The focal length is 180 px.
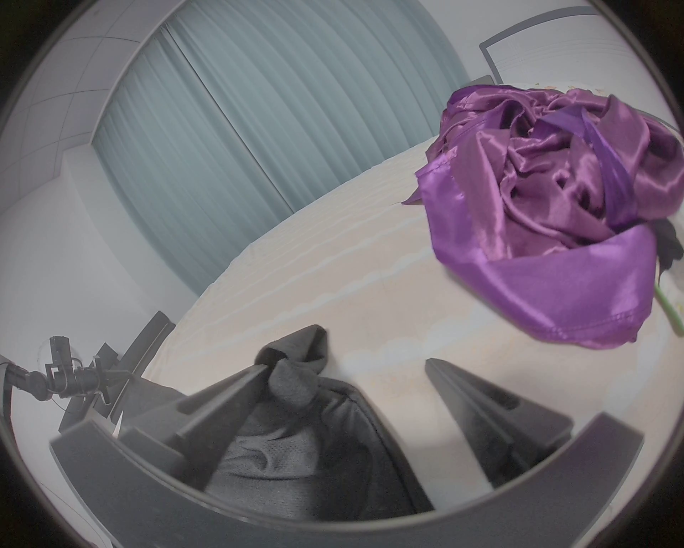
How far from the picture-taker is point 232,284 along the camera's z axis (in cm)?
48.9

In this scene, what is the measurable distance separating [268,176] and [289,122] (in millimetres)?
414

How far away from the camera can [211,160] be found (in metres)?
1.126

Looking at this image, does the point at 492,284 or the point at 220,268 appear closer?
the point at 492,284

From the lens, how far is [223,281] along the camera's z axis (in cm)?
65.1

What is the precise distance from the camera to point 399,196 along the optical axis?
0.295m

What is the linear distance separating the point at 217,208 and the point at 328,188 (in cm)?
97.7

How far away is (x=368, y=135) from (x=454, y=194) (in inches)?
51.82

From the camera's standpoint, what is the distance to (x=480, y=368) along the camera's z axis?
6.5cm

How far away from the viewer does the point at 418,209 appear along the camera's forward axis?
21.6 cm

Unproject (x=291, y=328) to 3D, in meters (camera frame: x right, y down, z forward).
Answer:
(-0.047, 0.051, 0.168)

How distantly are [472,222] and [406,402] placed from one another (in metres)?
0.097

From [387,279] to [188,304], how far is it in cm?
243.0

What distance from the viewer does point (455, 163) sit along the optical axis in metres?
0.106

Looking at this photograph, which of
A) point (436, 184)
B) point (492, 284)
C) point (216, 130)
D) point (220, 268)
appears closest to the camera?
point (492, 284)

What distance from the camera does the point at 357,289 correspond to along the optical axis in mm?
160

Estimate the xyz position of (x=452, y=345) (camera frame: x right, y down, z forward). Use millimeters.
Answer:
(56, 36, 81)

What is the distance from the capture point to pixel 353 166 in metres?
1.187

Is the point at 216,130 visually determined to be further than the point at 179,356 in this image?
Yes

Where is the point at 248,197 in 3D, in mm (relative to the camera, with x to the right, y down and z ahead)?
(-735, -607, 1311)

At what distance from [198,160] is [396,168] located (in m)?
1.566

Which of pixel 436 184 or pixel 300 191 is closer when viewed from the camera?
pixel 436 184

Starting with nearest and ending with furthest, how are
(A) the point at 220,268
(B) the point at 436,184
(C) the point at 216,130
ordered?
(B) the point at 436,184 < (C) the point at 216,130 < (A) the point at 220,268
